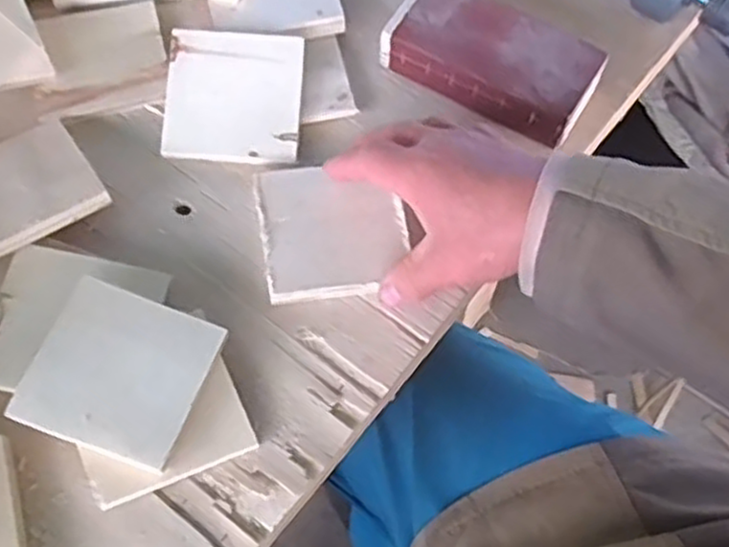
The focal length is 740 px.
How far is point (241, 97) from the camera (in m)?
0.52
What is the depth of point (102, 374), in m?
0.42
